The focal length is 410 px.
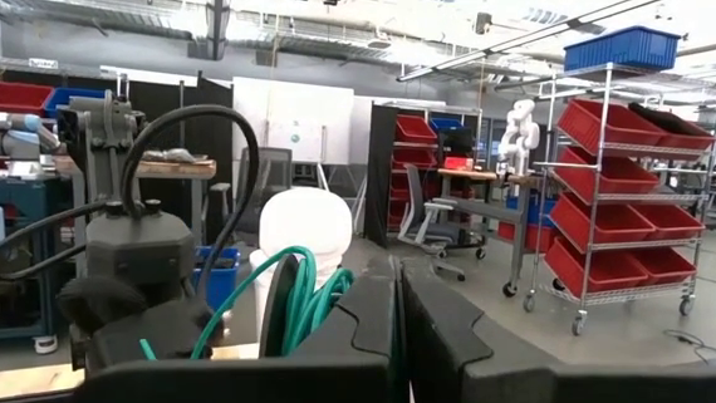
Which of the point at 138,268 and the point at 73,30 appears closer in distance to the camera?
the point at 138,268

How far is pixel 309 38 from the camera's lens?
5194mm

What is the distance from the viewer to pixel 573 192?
2.828m

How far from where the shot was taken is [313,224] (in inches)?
70.99

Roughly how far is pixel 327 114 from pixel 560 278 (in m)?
3.231

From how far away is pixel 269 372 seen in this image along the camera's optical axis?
35 millimetres

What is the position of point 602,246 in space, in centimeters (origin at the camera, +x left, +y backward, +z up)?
(-160.1, -263.8, -29.7)

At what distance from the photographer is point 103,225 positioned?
273 mm

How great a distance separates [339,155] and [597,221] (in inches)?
124.01

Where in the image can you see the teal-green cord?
[310,296]

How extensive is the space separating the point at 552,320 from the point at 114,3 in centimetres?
552.2

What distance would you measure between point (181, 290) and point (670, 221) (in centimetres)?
362.4

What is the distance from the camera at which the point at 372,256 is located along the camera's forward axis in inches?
164.06

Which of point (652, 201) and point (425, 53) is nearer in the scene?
point (652, 201)

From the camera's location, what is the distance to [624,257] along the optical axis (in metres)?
2.856

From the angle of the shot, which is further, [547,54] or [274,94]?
[547,54]

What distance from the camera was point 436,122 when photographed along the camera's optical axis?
16.177 ft

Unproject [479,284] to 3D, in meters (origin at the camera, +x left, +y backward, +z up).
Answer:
(-1.045, -3.491, -0.716)
